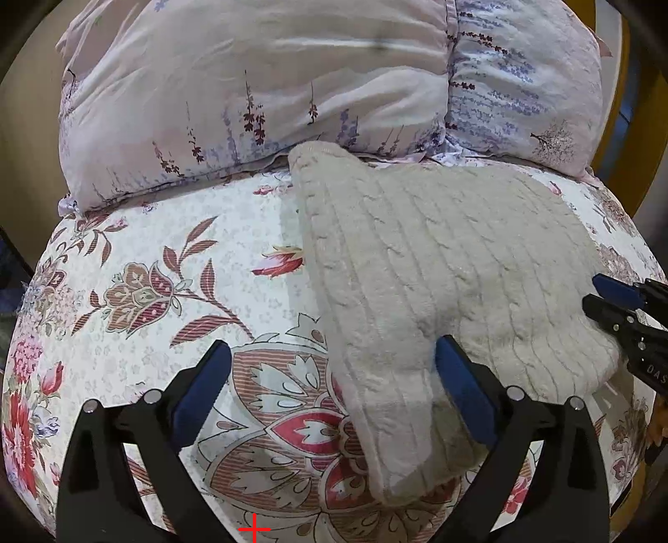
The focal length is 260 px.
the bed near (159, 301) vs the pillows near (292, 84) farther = pillows
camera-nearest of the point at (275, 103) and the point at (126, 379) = point at (126, 379)
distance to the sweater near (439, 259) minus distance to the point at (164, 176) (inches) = -4.4
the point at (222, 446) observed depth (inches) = 4.1
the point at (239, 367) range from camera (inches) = 5.3
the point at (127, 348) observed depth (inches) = 5.3
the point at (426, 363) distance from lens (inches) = 3.7
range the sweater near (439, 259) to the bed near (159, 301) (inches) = 7.4
